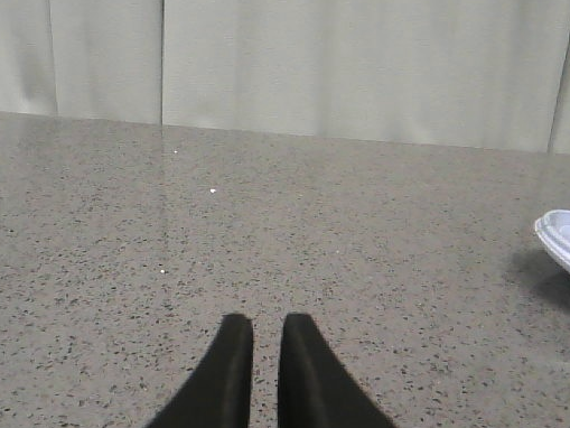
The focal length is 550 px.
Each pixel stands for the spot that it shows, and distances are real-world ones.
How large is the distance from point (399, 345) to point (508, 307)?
0.08 m

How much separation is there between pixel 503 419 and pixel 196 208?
0.25 metres

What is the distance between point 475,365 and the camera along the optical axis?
0.27 metres

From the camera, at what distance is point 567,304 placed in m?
0.33

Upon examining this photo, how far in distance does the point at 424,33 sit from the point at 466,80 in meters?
0.07

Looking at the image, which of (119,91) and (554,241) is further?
(119,91)

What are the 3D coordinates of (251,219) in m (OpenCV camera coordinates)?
(-0.025, 0.004, 0.404)

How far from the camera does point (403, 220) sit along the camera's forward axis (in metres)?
0.42

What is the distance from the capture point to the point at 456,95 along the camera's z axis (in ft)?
1.98

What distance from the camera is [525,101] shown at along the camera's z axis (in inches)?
23.69

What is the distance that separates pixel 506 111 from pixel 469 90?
4.8cm

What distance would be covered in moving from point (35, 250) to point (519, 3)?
508 mm

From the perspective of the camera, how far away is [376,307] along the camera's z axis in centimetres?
30.8

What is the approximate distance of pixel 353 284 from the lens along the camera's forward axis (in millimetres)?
329

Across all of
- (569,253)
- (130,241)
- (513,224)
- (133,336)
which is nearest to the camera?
(133,336)

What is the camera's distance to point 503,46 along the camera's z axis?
0.58m

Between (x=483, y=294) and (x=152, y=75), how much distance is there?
422 millimetres

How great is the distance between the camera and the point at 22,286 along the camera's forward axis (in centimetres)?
30.0

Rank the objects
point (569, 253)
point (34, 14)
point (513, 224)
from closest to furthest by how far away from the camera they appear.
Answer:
point (569, 253) < point (513, 224) < point (34, 14)

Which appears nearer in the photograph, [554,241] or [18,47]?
[554,241]

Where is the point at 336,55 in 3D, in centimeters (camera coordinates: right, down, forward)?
(5.5, -17.1, 59.3)

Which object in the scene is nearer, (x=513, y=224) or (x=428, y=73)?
(x=513, y=224)

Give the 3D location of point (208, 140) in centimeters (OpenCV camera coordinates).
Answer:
(-8.0, -7.7, 57.8)
